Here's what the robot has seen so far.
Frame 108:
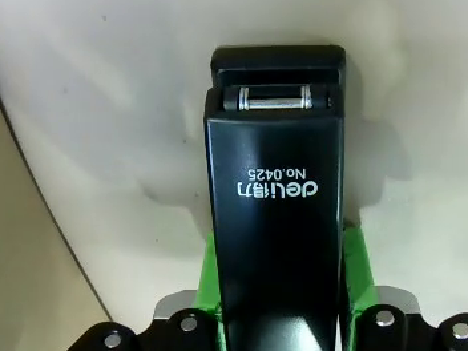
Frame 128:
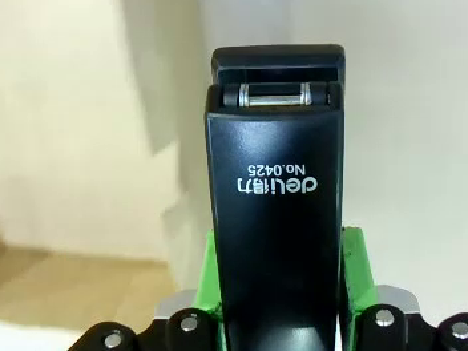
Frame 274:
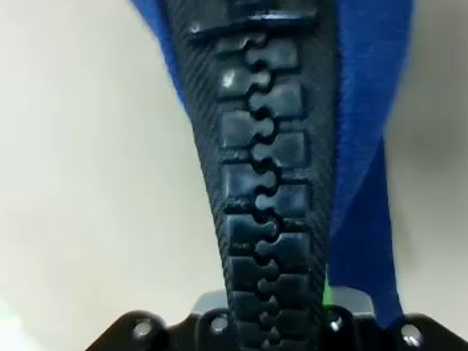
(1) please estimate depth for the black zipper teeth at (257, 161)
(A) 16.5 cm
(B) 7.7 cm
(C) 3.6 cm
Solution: B
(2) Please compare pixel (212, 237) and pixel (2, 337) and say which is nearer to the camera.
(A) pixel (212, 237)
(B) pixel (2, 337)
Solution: A
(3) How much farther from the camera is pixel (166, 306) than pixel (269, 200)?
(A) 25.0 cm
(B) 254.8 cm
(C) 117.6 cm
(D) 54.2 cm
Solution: A
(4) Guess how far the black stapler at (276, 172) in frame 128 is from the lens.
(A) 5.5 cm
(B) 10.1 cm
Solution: B
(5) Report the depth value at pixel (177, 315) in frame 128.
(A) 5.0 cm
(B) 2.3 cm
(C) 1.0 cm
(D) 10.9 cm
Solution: D
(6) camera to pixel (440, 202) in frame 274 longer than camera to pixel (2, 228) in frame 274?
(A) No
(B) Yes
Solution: A
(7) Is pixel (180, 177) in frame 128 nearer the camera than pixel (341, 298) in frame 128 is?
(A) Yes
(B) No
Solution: B
